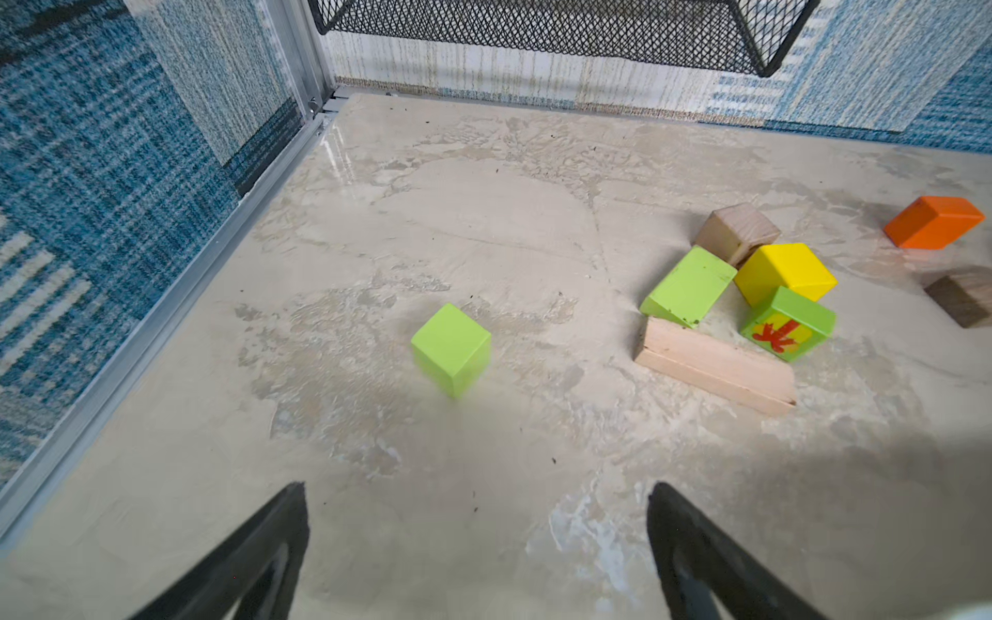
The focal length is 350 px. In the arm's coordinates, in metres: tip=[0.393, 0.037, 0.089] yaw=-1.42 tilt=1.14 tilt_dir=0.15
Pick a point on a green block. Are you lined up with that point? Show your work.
Green block: at (690, 289)
Spot straight below the gripper: (477, 533)
Offset right in the image ≈ 0.129 m
Offset up in the image ≈ 0.116 m
Image right, in the arm's axes = (cos(yaw), sin(yaw)) = (cos(-1.42), sin(-1.42)) = (0.150, -0.989)
Image up, in the arm's axes = (-sin(yaw), cos(yaw)) = (0.989, 0.150)
Move = offset right × image right + offset up × image up = 0.129 × (0.150, -0.989) + 0.116 × (0.989, 0.150) = (0.134, -0.110) m
New position = tip + move = (0.393, 0.037) + (0.134, -0.110) = (0.527, -0.073) m
Distance to move = √(0.134² + (-0.110)²) = 0.173 m
Lined up (within 0.02 m)? 0.173 ≥ 0.02, so no
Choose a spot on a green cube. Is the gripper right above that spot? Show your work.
Green cube: at (790, 324)
Spot straight below the gripper: (477, 533)
Offset right in the image ≈ 0.168 m
Offset up in the image ≈ 0.087 m
Image right, in the arm's axes = (cos(yaw), sin(yaw)) = (cos(-1.42), sin(-1.42)) = (0.150, -0.989)
Image up, in the arm's axes = (-sin(yaw), cos(yaw)) = (0.989, 0.150)
Move = offset right × image right + offset up × image up = 0.168 × (0.150, -0.989) + 0.087 × (0.989, 0.150) = (0.111, -0.153) m
New position = tip + move = (0.393, 0.037) + (0.111, -0.153) = (0.504, -0.116) m
Distance to move = √(0.111² + (-0.153)²) = 0.189 m
Lined up (within 0.02 m)? 0.189 ≥ 0.02, so no
